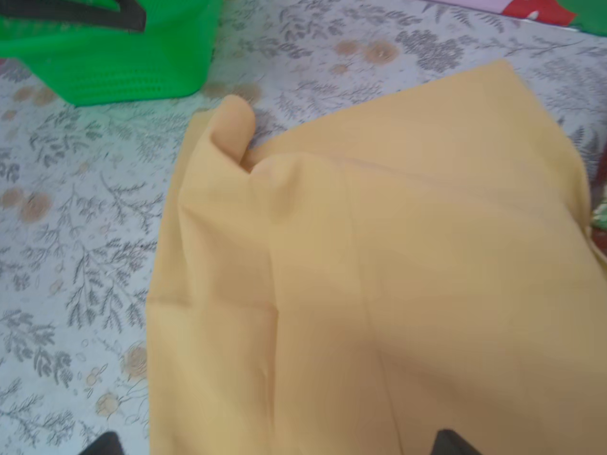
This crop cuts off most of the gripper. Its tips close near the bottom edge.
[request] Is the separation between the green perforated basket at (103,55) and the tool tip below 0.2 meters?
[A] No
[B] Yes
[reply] A
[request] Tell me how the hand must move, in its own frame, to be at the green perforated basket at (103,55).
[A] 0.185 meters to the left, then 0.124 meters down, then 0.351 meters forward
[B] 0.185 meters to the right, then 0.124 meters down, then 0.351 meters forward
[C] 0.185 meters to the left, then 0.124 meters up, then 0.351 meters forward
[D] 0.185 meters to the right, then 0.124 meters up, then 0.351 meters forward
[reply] C
